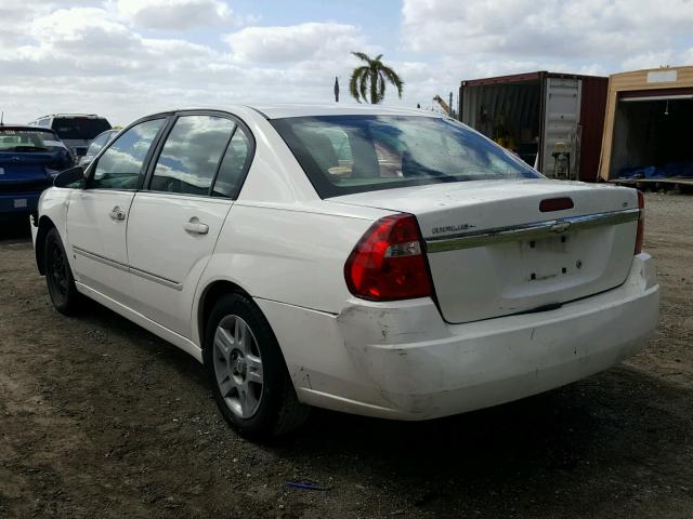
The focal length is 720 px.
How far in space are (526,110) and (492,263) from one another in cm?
1896

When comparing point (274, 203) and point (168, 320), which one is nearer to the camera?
point (274, 203)

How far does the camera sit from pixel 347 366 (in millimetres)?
2723

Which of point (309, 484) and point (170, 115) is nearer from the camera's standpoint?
point (309, 484)

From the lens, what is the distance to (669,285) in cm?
644

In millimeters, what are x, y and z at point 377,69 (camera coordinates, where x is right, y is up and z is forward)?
(1482, 9125, 34562)

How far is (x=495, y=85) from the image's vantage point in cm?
1959

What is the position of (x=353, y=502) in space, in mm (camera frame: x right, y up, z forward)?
(28, -966, 2859)

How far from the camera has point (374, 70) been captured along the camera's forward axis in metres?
34.6

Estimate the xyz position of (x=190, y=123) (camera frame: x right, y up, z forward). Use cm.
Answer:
(-87, 76, 401)

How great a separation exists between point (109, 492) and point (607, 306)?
222cm

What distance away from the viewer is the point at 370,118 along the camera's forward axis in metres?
3.77

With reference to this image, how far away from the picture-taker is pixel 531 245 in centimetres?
287

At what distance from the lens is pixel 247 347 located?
129 inches

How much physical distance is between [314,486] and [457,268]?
3.62 ft

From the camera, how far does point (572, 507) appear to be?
2758 millimetres

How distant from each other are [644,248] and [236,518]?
738 cm

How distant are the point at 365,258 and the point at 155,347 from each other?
2721mm

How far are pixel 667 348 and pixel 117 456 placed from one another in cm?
339

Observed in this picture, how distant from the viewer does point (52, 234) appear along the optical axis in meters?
5.60

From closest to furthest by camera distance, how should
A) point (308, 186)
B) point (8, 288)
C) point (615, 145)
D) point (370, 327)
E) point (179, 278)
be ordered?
point (370, 327)
point (308, 186)
point (179, 278)
point (8, 288)
point (615, 145)

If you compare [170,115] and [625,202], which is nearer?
[625,202]

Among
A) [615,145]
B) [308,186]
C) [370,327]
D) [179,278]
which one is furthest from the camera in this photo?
[615,145]
